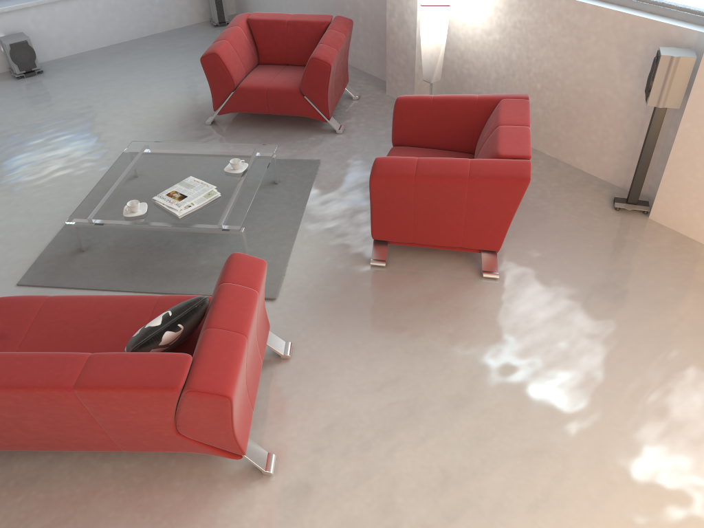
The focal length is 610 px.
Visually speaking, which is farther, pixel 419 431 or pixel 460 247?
pixel 460 247

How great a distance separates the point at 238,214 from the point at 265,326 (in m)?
0.99

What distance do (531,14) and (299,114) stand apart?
202 cm

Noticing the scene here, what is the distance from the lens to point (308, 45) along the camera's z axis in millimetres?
5561

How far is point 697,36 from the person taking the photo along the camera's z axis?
12.1 ft

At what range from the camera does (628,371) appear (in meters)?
3.20

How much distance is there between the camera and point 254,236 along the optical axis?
422 centimetres

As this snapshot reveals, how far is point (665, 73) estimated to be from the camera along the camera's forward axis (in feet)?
12.1

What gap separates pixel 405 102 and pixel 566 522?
113 inches

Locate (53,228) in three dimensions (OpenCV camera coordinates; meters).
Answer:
(-2.14, -0.25, 4.38)

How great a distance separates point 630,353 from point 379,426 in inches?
56.6

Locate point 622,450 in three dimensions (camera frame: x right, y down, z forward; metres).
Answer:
(1.26, 0.87, 2.84)

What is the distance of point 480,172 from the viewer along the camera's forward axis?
3.47 meters

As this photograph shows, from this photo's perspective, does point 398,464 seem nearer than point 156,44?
Yes

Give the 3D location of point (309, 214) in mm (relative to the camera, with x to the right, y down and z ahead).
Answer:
(-306, -356, 4413)

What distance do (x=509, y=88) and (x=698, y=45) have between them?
5.01ft

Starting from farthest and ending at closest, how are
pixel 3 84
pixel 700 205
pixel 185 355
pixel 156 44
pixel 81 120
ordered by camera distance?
pixel 156 44, pixel 3 84, pixel 81 120, pixel 700 205, pixel 185 355

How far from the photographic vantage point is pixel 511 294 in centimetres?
369

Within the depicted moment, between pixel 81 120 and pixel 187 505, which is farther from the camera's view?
pixel 81 120

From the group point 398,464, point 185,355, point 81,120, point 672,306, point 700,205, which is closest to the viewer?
point 185,355

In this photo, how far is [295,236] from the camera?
4.21m

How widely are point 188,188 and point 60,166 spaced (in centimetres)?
166

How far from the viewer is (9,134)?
5.57 meters
